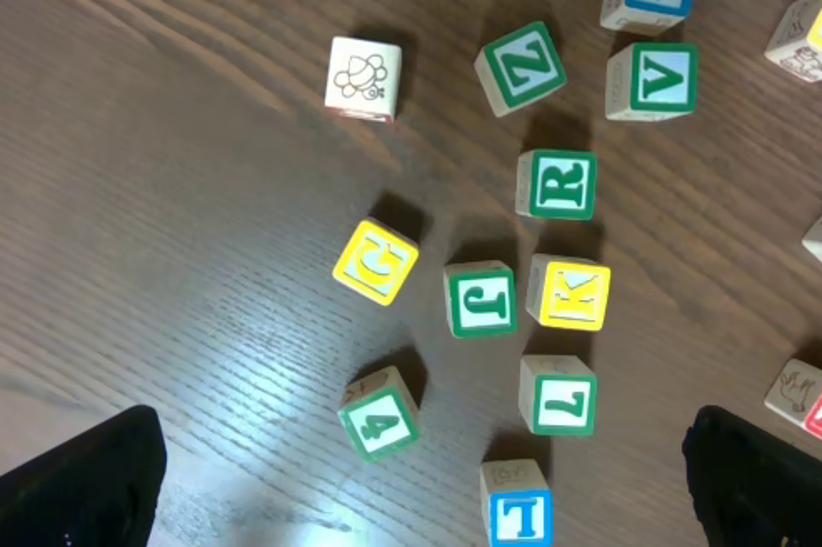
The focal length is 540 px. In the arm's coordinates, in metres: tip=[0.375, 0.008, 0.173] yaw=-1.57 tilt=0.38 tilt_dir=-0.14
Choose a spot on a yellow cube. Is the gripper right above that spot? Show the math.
Yellow cube: at (377, 257)
Spot straight below the gripper: (399, 295)
Offset right in the picture ~ -0.010 m
Offset up in the picture ~ 0.017 m
Picture right, in the arm's axes = (cos(yaw), sin(yaw)) = (cos(-1.57), sin(-1.57)) = (0.001, -1.000)
Picture up, in the arm's axes = (-sin(yaw), cos(yaw)) = (1.000, 0.001)
Move = offset right * picture right + offset up * picture up = -0.010 * (0.001, -1.000) + 0.017 * (1.000, 0.001) = (0.017, 0.010) m
Target = tip + move = (0.375, 0.008) + (0.017, 0.010) = (0.392, 0.018) m
Length of the move = sqrt(0.017**2 + 0.010**2) = 0.01972 m
Lined up (within 0.02 m)? 0.01972 < 0.02, so yes
